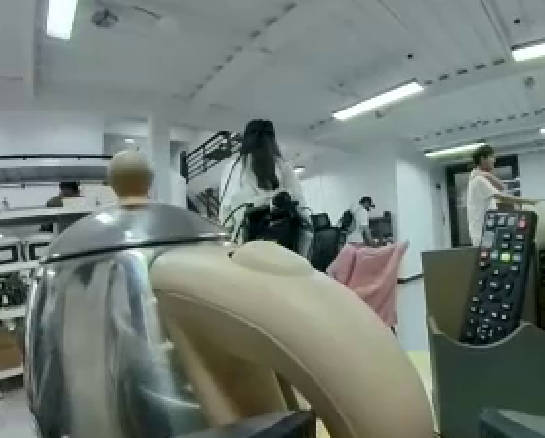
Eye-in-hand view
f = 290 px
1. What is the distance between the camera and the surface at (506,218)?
19.8 centimetres, roughly.
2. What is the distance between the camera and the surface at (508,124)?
378.8 centimetres, roughly.
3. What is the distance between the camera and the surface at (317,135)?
507.2 centimetres, roughly.
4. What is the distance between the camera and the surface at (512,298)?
17.5 centimetres, roughly.
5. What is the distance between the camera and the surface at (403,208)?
447.6 centimetres, roughly.
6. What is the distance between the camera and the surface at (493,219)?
21.0 centimetres, roughly.
